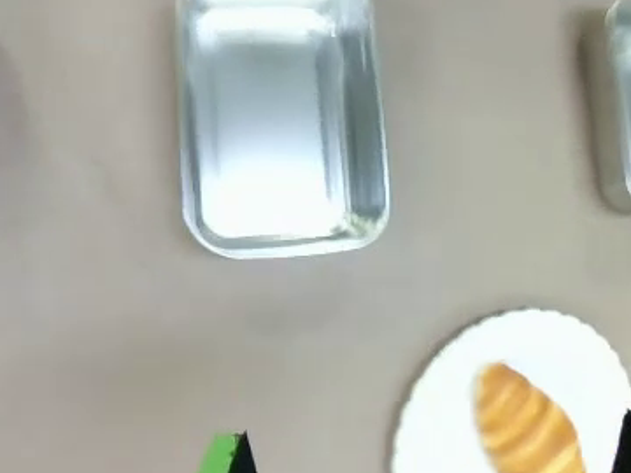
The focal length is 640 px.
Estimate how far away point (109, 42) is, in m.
0.394
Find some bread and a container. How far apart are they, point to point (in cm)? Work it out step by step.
Bread: pixel (531, 440), depth ≈ 45.3 cm
Container: pixel (283, 137), depth ≈ 43.4 cm
Gap in the image plane ≈ 28.4 cm
Depth gap = 45.3 − 43.4 = 1.9 cm
Distance = √(gap in the image plane² + depth gap²) = √(28.4² + 1.9²) = 28.5 cm
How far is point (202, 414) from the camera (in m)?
0.416
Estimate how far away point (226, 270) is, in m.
0.423
